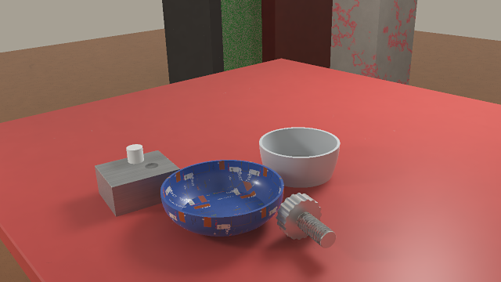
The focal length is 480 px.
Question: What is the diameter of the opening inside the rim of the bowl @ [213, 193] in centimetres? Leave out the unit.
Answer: 13.6

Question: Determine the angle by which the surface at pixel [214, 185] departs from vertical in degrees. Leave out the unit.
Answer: 47

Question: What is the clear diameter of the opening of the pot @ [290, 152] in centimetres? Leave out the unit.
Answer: 10.3

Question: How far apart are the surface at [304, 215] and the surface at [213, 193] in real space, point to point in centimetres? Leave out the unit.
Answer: 14.4

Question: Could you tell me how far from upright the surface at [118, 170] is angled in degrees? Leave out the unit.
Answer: 90

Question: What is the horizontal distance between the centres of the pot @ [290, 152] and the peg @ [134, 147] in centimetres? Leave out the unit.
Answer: 22.0

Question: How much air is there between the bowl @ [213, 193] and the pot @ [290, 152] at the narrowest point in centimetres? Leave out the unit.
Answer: 2.8

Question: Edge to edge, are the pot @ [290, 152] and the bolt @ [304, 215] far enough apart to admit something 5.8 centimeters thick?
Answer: Yes

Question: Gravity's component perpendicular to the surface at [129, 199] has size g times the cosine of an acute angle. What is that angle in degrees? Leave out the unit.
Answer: 90

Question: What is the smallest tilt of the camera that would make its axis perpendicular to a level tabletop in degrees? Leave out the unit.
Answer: 68

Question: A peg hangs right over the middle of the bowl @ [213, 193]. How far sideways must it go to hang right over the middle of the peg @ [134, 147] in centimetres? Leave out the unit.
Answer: 14.2

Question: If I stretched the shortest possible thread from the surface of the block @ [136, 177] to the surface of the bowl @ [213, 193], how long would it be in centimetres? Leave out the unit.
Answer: 0.6

